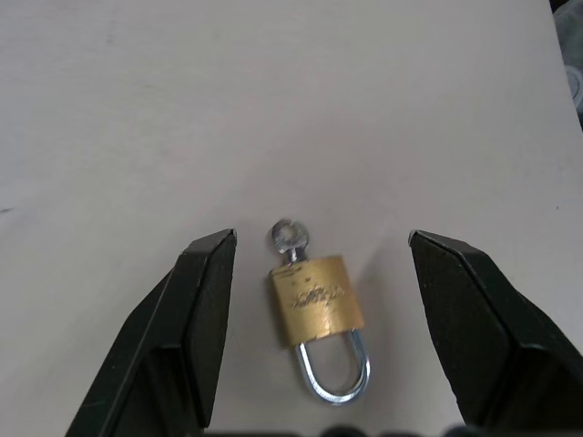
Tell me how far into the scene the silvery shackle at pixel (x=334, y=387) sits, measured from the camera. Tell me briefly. The silvery shackle at pixel (x=334, y=387) sits 10.4 cm from the camera.
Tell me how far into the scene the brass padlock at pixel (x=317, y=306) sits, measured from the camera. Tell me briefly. The brass padlock at pixel (x=317, y=306) sits 10.1 cm from the camera.
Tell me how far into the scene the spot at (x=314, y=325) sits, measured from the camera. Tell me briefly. The spot at (x=314, y=325) sits 9.9 cm from the camera.
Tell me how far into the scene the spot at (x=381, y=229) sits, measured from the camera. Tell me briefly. The spot at (x=381, y=229) sits 12.5 cm from the camera.
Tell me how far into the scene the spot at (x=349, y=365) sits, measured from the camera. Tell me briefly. The spot at (x=349, y=365) sits 10.6 cm from the camera.
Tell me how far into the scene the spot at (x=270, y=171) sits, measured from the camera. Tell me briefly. The spot at (x=270, y=171) sits 12.5 cm from the camera.
